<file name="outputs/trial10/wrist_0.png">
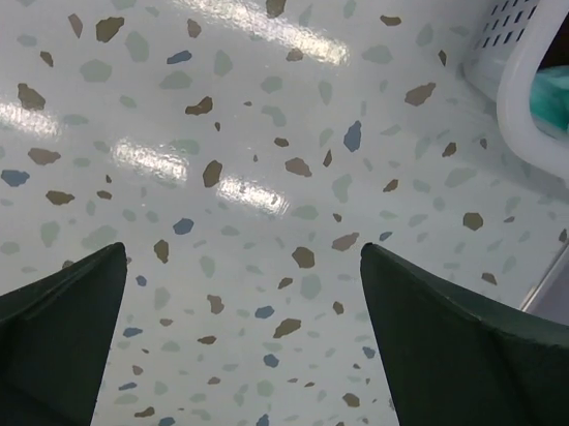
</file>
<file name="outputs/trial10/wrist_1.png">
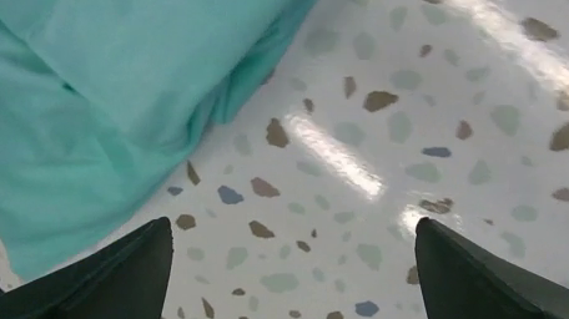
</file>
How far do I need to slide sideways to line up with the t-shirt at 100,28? Left 4.7 inches.
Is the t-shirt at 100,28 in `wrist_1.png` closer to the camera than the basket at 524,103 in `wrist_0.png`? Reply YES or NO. NO.
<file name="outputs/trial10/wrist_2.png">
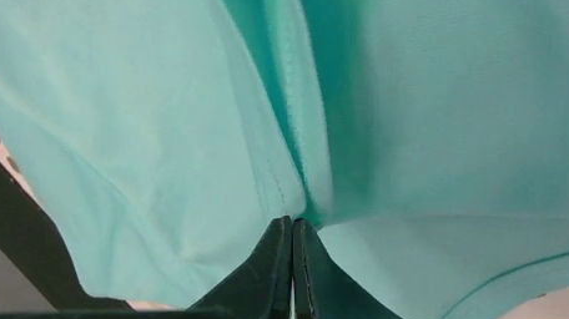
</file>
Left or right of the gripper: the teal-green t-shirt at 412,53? Right.
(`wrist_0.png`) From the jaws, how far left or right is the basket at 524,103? Right 4.9 inches.
